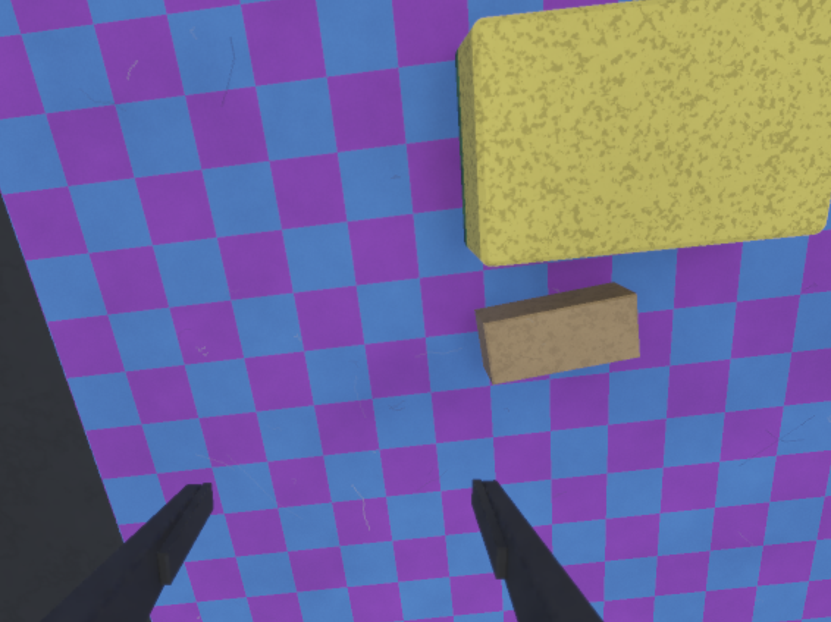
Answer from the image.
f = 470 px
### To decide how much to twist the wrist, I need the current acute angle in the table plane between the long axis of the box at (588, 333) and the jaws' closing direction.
11 deg

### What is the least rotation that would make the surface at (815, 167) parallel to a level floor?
0 deg

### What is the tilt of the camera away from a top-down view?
18 deg

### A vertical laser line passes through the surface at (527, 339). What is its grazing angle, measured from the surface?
90 deg

